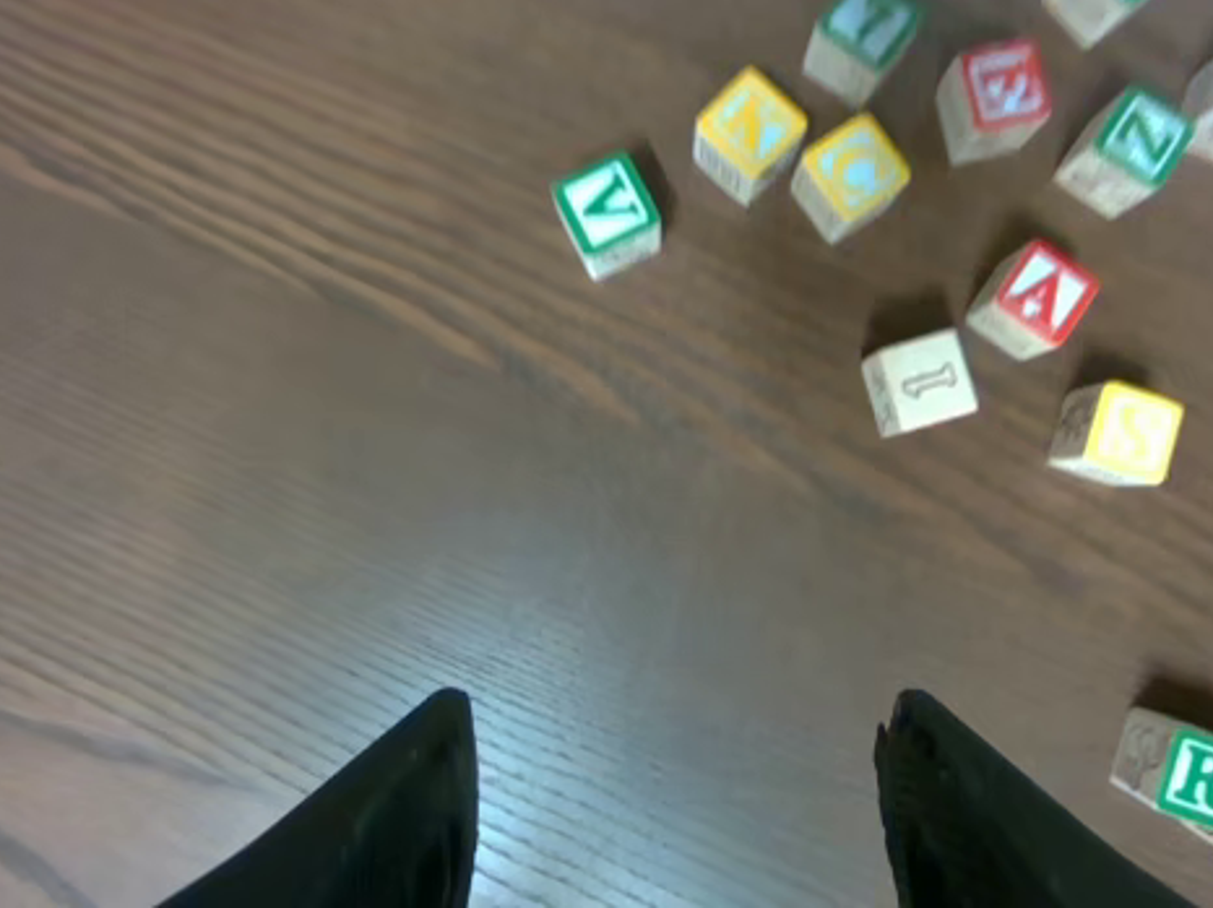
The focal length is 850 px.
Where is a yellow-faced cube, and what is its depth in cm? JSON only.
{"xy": [855, 170], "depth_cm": 30.3}
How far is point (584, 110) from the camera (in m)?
0.334
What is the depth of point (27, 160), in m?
0.329
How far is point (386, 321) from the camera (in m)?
0.327
